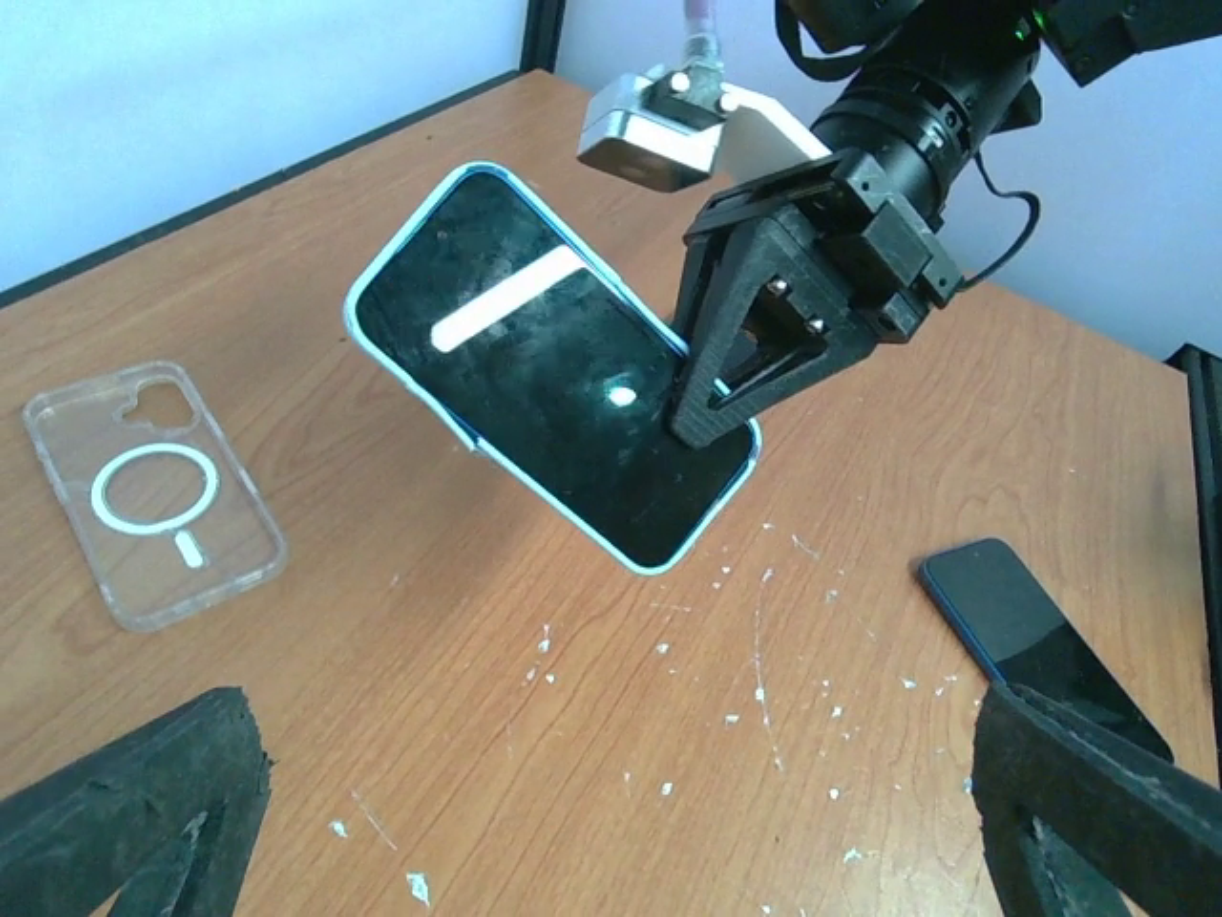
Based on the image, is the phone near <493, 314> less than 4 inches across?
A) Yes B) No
A) Yes
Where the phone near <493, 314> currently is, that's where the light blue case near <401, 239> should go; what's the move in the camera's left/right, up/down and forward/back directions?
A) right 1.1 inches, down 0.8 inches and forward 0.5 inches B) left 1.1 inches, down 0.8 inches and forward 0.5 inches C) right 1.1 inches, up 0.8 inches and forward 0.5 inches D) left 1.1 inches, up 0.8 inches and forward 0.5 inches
A) right 1.1 inches, down 0.8 inches and forward 0.5 inches
